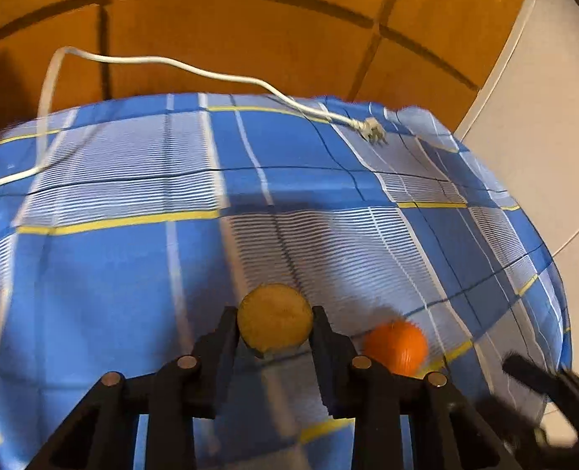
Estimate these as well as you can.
Of the point at (292, 243) and the point at (345, 85), nearest the camera position is the point at (292, 243).
The distance separating the point at (462, 350) and the point at (476, 272) is roughly 4.5 in.
Between the point at (336, 393) and the point at (240, 296), the nearer to the camera turns out to be the point at (336, 393).
A straight line from the point at (345, 85) to the point at (336, 393) would be 16.9 in long.
The camera sees the point at (462, 350) at a depth of 6.3 in.
